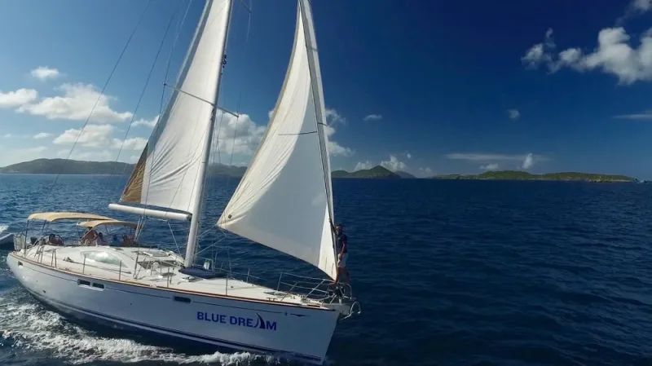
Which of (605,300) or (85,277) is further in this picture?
(605,300)

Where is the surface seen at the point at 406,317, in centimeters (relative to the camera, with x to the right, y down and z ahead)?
(349, 584, 1467)

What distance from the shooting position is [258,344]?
11.3m

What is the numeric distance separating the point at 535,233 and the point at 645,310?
19136 millimetres

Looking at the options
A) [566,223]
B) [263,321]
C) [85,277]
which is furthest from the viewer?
[566,223]

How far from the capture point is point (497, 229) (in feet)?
117

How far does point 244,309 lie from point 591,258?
25440mm

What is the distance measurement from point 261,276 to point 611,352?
15.8 m

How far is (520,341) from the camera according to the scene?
12.7 m

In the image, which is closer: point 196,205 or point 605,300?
point 196,205

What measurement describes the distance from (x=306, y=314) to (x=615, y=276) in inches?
809

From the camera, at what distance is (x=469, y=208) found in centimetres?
5694

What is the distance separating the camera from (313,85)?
423 inches

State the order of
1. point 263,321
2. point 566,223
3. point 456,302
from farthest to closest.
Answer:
point 566,223 > point 456,302 > point 263,321

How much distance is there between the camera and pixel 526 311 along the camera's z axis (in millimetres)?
15258

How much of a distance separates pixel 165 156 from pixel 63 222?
28.8 metres

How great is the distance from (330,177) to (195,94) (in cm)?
728

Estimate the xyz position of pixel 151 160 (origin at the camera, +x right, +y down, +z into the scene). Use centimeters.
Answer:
(-751, -98, 1450)

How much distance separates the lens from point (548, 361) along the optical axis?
37.6ft

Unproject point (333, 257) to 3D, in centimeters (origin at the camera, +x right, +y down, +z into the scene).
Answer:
(24, 232, 1045)

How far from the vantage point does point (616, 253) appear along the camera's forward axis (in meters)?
25.8

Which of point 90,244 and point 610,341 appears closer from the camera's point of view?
point 610,341

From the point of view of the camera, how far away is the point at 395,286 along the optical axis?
60.0 ft
